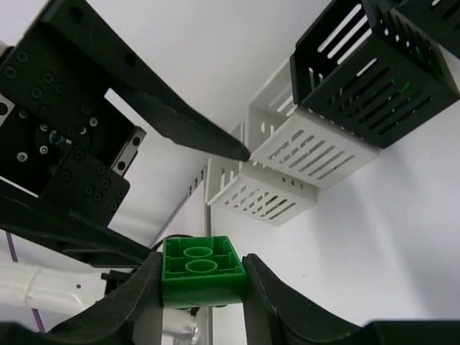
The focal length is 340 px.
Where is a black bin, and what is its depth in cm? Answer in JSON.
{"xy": [366, 72], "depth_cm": 25.7}
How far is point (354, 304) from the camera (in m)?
0.307
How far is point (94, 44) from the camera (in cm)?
17.4
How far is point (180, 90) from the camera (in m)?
0.633
